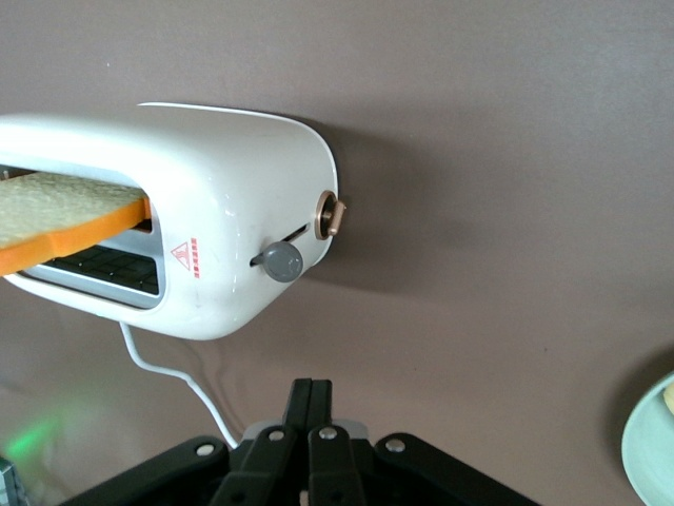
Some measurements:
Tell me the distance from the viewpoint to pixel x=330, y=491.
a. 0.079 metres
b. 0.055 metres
a
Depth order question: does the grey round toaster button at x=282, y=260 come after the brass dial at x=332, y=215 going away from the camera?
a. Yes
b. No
b
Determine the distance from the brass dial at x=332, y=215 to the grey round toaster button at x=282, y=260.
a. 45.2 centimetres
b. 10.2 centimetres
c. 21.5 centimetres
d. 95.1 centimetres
b
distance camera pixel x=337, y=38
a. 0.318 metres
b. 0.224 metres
a
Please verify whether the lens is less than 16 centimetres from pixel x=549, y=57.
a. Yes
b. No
b
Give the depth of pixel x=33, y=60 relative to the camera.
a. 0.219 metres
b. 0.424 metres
b
